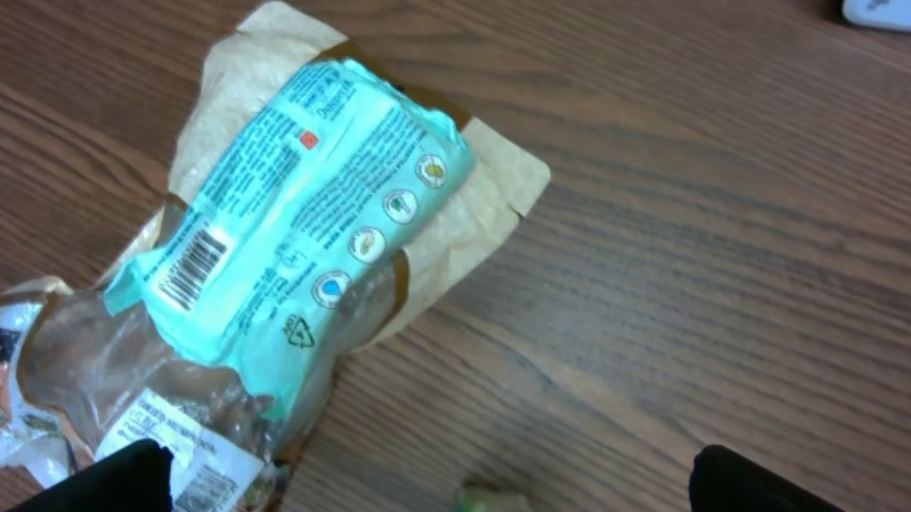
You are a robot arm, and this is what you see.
If this shot were printed on clear film and looked at from the back, would the green packet seen at (340, 171) appear on the right or left of the barcode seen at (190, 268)?
left
Which direction, left or right, would you tug the barcode to get it farther from the middle of the image?
left
